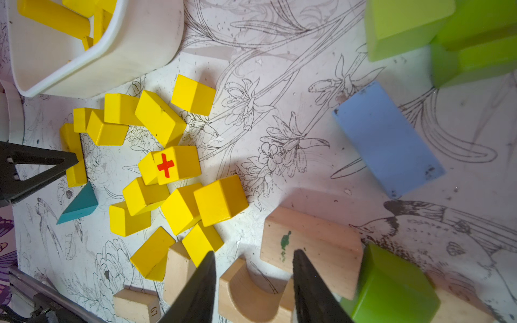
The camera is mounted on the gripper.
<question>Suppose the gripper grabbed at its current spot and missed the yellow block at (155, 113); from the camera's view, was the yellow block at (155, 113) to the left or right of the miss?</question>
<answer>Left</answer>
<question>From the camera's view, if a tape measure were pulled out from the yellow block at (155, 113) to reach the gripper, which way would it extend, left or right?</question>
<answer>Right</answer>
